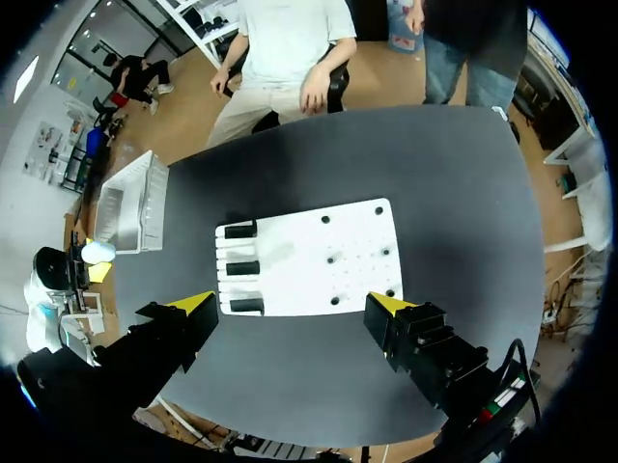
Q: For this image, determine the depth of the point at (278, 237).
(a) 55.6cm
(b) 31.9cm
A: (b) 31.9cm
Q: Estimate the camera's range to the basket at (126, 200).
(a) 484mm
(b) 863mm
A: (a) 484mm
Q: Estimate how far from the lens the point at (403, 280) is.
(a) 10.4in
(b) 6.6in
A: (a) 10.4in
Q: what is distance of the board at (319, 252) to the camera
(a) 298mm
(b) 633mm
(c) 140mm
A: (a) 298mm
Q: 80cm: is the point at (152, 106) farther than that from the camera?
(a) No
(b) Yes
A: (b) Yes
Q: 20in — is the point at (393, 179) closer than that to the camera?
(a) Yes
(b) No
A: (a) Yes
